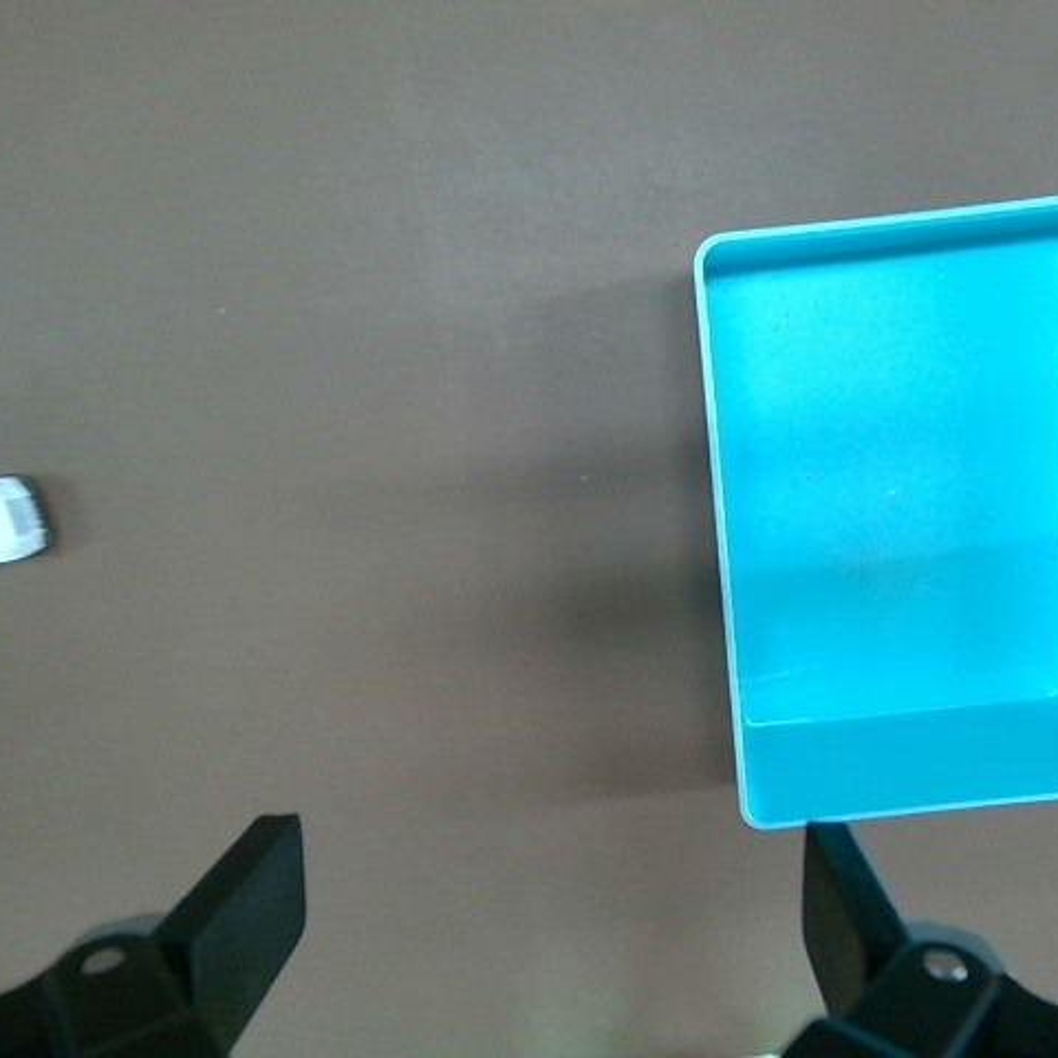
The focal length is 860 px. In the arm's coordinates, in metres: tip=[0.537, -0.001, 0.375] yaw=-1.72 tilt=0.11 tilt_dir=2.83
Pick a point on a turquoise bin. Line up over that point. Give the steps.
Turquoise bin: pixel (953, 391)
Spot straight below the gripper: (605, 495)
Offset right in the image ≈ 0.211 m
Offset up in the image ≈ 0.062 m
Image right, in the arm's axes = (cos(yaw), sin(yaw)) = (cos(-1.72), sin(-1.72)) = (-0.149, -0.989)
Image up, in the arm's axes = (-sin(yaw), cos(yaw)) = (0.989, -0.149)
Move = offset right × image right + offset up × image up = 0.211 × (-0.149, -0.989) + 0.062 × (0.989, -0.149) = (0.030, -0.218) m
Target = tip + move = (0.537, -0.001) + (0.030, -0.218) = (0.567, -0.219) m
Distance to move = √(0.030² + (-0.218)²) = 0.220 m
Already lined up (within 0.02 m)? 0.220 ≥ 0.02, so no
